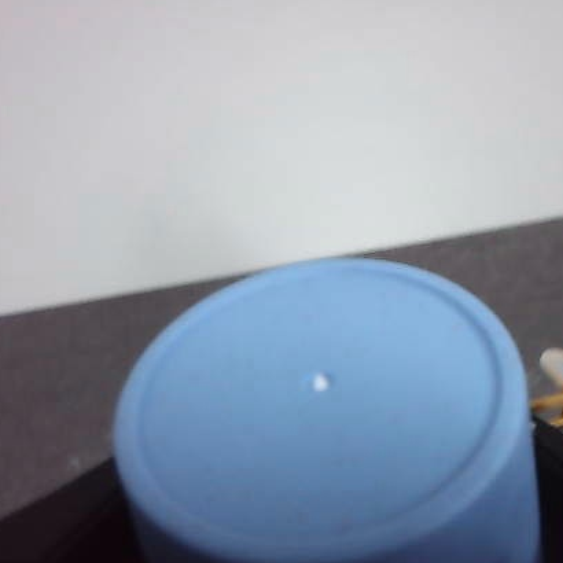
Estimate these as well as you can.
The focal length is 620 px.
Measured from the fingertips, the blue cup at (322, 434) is 52 millimeters away.
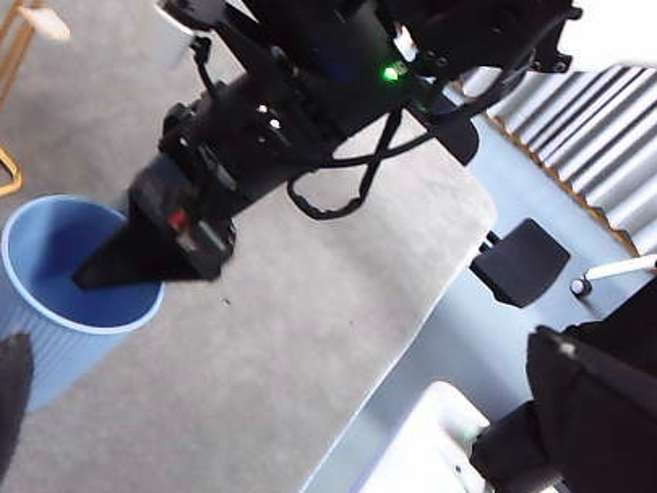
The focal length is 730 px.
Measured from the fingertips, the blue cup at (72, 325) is 224 millimeters away.
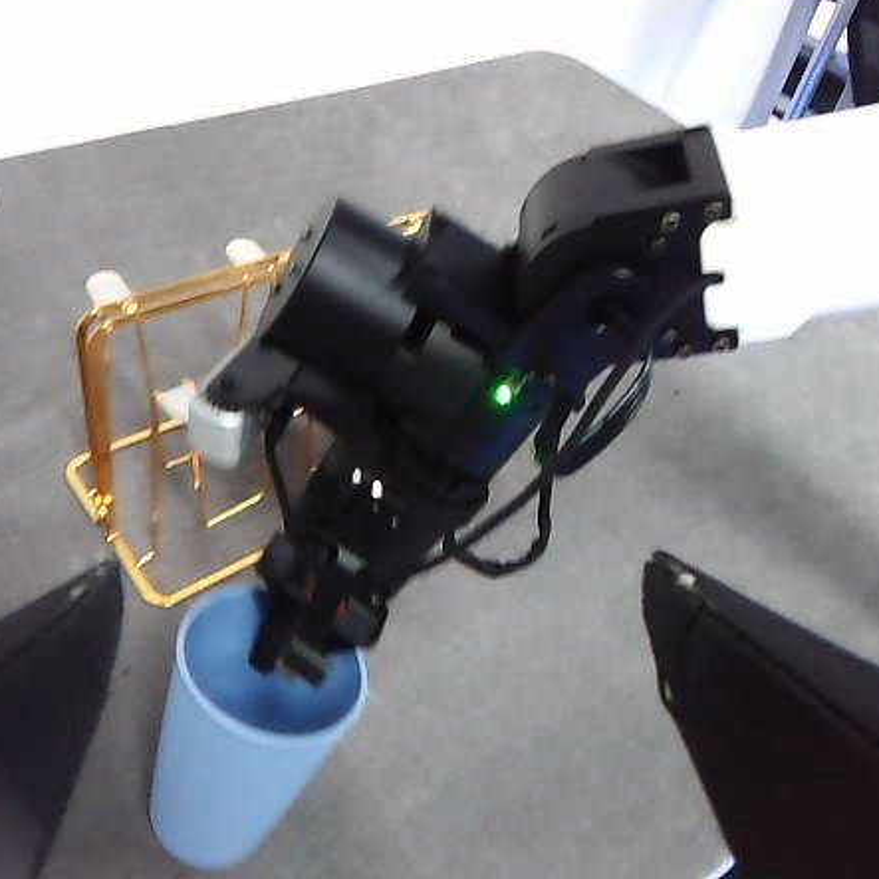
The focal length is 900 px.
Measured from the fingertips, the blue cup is 228 millimeters away.
